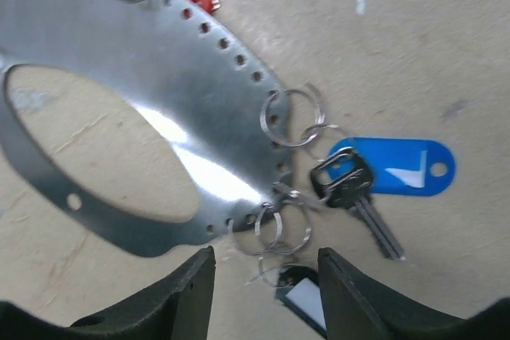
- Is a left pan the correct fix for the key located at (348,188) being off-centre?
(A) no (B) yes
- (A) no
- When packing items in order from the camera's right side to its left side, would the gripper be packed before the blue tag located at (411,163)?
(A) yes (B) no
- (B) no
